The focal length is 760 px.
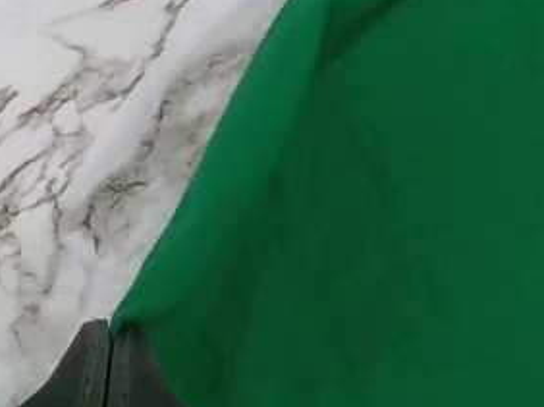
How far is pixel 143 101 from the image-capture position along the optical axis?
0.795ft

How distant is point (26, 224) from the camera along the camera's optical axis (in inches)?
9.38

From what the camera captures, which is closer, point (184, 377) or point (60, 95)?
point (184, 377)

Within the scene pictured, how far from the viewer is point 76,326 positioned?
0.770 ft

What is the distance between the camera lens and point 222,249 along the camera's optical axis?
0.221m

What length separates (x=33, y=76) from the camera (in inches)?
9.58

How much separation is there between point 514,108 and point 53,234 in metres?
0.144

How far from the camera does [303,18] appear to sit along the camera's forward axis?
0.224 meters

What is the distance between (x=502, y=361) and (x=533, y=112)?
71 millimetres

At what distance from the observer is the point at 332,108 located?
0.230 meters

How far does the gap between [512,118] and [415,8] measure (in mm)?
43

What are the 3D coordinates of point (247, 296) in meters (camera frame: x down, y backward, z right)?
(0.027, -0.224, -0.008)

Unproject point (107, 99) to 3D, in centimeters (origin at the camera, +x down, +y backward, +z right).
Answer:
(-3.4, -24.2, -5.4)

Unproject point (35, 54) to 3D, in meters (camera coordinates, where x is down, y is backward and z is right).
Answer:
(-0.049, -0.244, -0.078)

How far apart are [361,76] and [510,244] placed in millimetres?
64

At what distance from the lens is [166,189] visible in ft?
0.785

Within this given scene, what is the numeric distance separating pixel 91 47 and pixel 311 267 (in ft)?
0.330

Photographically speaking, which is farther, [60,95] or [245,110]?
[60,95]

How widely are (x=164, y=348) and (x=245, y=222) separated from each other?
1.72 inches

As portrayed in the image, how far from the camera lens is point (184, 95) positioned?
0.795 ft
